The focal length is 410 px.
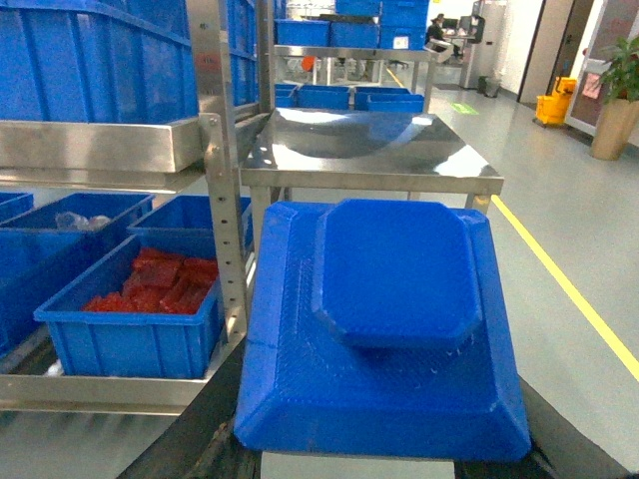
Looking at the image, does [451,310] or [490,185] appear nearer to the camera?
[451,310]

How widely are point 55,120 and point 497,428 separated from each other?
2.344ft

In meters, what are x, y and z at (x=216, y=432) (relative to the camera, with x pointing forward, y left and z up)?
(0.063, 0.017, -0.029)

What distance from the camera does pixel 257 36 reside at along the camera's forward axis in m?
1.20

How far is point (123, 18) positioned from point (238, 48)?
592 millimetres

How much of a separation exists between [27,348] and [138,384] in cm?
33.1

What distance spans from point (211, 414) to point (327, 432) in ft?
0.06

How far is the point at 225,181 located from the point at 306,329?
0.74 meters

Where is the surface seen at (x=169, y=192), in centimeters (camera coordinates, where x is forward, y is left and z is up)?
(62.9, 24.6, 8.8)

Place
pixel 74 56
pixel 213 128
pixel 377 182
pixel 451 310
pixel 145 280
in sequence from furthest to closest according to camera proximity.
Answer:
pixel 145 280 → pixel 377 182 → pixel 213 128 → pixel 74 56 → pixel 451 310

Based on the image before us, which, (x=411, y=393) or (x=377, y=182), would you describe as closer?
(x=411, y=393)

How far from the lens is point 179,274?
1.18 m

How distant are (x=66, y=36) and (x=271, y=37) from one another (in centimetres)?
78.9

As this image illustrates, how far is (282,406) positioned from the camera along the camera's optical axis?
0.198ft

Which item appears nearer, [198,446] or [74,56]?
[198,446]

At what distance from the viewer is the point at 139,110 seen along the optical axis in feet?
2.24

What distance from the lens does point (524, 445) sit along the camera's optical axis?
0.203ft

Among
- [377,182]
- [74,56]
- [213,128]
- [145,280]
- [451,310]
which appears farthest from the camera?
[145,280]

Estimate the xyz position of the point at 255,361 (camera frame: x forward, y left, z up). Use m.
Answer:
(0.065, 0.012, -0.018)

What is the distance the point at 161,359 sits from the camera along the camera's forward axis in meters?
0.88

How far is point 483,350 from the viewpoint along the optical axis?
2.63 inches

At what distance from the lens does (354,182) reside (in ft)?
2.80

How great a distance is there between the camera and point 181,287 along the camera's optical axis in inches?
44.09
